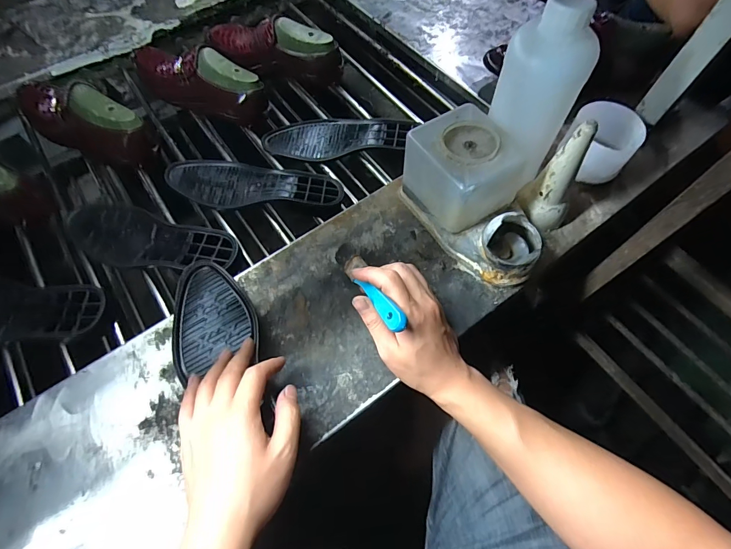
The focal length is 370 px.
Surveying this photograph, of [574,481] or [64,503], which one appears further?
[64,503]

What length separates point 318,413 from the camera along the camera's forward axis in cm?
40.8

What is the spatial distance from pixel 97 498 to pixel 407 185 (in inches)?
19.55

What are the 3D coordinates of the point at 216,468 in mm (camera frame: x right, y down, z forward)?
(-121, 157, 303)

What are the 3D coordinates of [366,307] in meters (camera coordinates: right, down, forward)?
(0.001, 0.033, 0.381)

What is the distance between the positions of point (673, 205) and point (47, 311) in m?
0.76

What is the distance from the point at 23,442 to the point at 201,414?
0.24 metres

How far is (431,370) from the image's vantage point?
37.4cm

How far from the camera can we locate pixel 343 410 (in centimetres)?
41.0

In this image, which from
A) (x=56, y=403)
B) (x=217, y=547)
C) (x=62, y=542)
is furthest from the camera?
(x=56, y=403)

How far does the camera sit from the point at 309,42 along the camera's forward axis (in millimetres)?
667

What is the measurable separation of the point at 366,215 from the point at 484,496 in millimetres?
402

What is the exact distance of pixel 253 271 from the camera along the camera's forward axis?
490mm

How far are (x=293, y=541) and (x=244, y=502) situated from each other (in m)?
0.64

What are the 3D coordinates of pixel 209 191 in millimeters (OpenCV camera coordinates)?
(-249, -132, 593)

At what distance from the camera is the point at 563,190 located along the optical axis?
1.491 ft

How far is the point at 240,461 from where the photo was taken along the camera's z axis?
298 mm

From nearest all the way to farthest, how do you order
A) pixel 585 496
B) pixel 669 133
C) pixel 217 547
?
pixel 217 547, pixel 585 496, pixel 669 133

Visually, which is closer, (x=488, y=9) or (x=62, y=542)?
(x=62, y=542)

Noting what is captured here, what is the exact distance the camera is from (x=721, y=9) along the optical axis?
0.45 meters

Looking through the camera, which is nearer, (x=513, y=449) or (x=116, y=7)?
(x=513, y=449)

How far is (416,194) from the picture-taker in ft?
1.62

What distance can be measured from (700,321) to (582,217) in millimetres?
413
